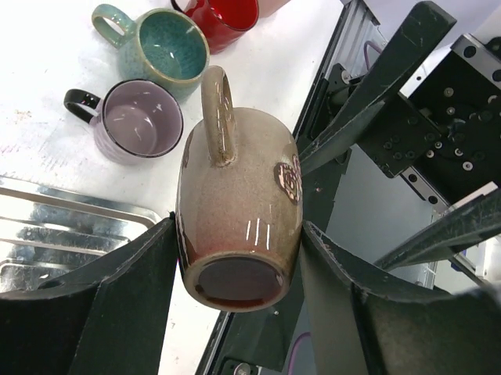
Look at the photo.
<question>camera frame is x right, y down, z forward. where is the brown mug, in metres?</question>
<answer>(-0.004, 0.006, 0.116)</answer>
